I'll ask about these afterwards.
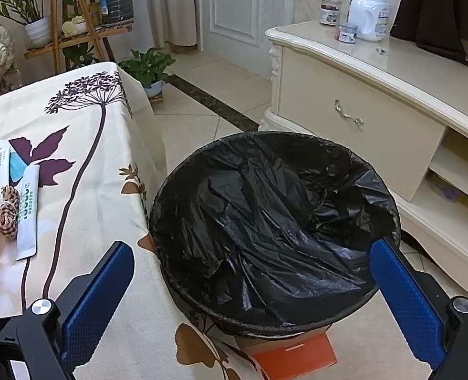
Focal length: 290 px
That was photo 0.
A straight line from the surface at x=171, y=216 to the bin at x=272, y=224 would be 0.128 m long.
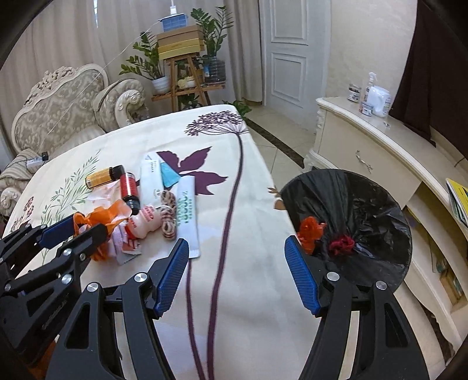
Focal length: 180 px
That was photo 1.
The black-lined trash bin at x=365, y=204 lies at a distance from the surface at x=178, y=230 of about 0.368 m.
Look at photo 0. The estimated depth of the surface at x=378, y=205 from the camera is 0.312 m.
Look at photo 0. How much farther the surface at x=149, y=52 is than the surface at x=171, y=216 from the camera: 1.002 m.
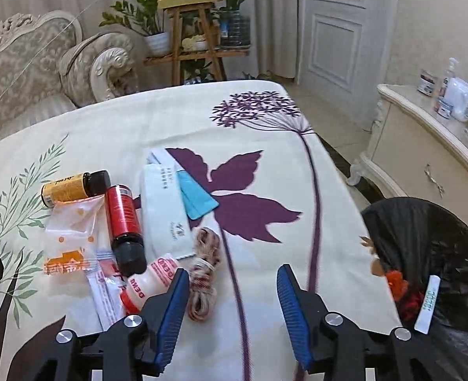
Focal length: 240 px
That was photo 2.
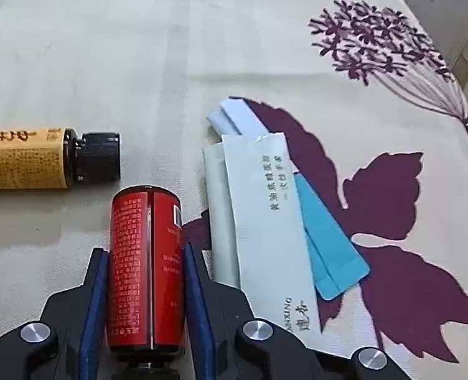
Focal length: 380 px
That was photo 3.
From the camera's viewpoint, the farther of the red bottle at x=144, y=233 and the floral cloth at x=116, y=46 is the floral cloth.
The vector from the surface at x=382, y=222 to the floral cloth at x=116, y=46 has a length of 0.163 m.
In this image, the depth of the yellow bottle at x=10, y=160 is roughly 0.122 m.
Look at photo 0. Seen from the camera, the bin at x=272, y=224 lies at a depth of 0.375 m.
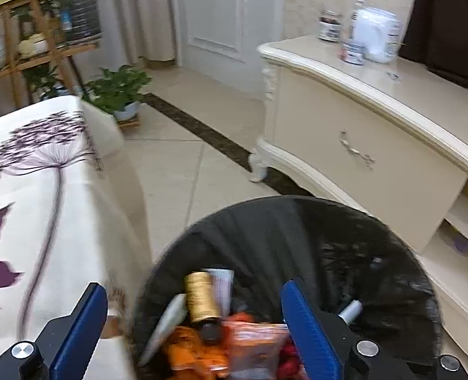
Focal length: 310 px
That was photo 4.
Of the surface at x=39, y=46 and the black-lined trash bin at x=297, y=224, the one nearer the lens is the black-lined trash bin at x=297, y=224.
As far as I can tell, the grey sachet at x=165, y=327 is 0.234 m from the camera.
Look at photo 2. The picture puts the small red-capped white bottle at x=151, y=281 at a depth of 0.117 m.
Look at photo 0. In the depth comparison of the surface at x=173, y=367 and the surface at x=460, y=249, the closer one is the surface at x=173, y=367.
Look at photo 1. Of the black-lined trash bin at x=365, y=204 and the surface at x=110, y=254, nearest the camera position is the surface at x=110, y=254.
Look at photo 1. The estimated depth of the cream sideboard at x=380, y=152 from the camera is 0.569 m.
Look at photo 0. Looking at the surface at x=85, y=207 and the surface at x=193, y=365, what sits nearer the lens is the surface at x=193, y=365.
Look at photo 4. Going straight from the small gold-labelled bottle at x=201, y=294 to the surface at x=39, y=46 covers 1.235 m.
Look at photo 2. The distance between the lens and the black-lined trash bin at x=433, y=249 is 0.279 m.
